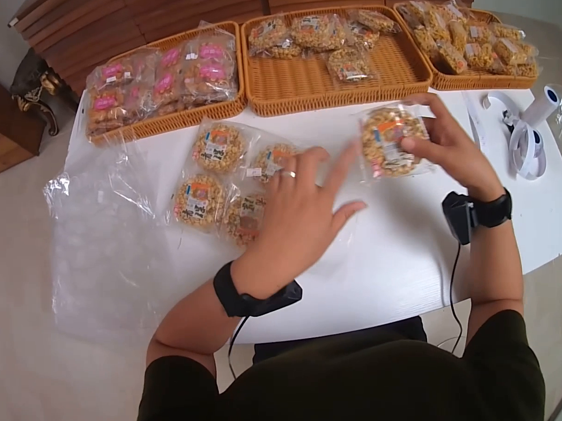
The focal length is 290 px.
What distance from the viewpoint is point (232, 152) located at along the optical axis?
16.50 inches

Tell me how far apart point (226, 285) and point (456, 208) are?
0.273m

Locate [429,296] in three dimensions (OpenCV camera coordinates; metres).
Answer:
(0.225, 0.133, 0.378)

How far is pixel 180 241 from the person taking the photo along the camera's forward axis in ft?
1.427

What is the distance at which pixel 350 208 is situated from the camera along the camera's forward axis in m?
0.300

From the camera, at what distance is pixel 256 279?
281mm

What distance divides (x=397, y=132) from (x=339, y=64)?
9.82 inches

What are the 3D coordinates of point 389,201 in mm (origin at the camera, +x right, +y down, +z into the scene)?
(169, -11, 424)

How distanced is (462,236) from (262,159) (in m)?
0.311

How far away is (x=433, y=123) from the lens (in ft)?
0.958

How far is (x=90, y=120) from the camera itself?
0.454 metres

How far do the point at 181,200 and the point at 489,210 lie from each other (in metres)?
0.417

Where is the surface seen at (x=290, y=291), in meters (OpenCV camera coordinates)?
(0.012, 0.092, 0.317)

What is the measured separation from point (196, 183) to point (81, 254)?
0.895 ft

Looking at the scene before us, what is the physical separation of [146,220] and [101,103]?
26.3cm

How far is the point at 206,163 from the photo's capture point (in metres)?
0.417

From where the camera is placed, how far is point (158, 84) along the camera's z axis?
460 mm

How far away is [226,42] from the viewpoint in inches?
19.11
